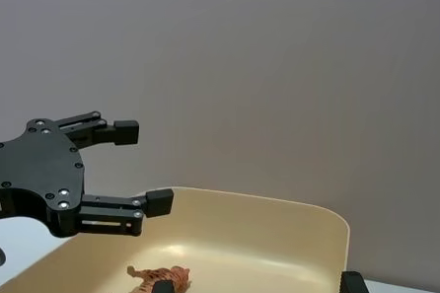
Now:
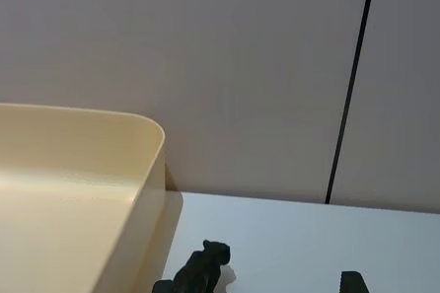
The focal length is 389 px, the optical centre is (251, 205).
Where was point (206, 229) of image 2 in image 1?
out of view
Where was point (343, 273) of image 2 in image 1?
on the gripper
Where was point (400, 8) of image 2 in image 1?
out of view
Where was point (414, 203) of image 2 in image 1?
out of view
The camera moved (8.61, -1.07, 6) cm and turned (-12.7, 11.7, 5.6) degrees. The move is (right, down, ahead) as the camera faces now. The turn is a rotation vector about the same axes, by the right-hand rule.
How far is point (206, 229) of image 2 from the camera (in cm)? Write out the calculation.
Same point in image 1: out of view, so can't triangulate
Estimated depth ≈ 36.0 cm
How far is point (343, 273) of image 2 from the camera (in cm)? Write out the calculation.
Same point in image 1: it moves with the camera, so can't triangulate
Estimated depth ≈ 17.6 cm
